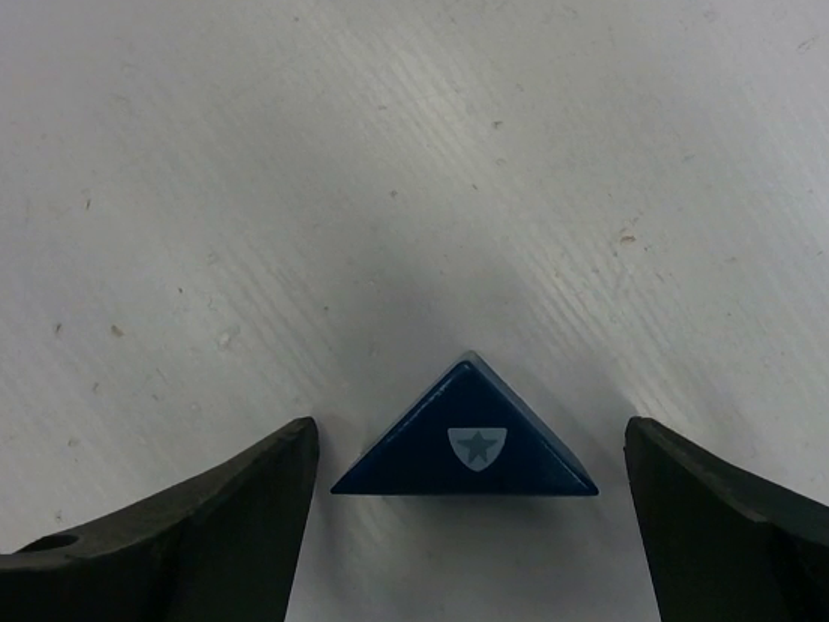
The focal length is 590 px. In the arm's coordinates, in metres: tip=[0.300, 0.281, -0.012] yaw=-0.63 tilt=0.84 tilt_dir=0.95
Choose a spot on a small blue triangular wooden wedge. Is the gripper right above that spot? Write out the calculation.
Small blue triangular wooden wedge: at (466, 455)
Spot straight below the gripper: (475, 418)
Offset right in the image ~ -0.001 m
Offset up in the image ~ -0.003 m
Image right, in the arm's axes = (cos(yaw), sin(yaw)) = (cos(-0.63), sin(-0.63)) = (0.808, -0.589)
Image up, in the arm's axes = (-sin(yaw), cos(yaw)) = (0.589, 0.808)
Move = offset right * image right + offset up * image up = -0.001 * (0.808, -0.589) + (-0.003) * (0.589, 0.808) = (-0.003, -0.002) m
Target = tip + move = (0.300, 0.281) + (-0.003, -0.002) = (0.297, 0.279) m
Distance to move = sqrt((-0.003)**2 + (-0.002)**2) = 0.004 m
Lined up (within 0.02 m)? 0.004 < 0.02, so yes
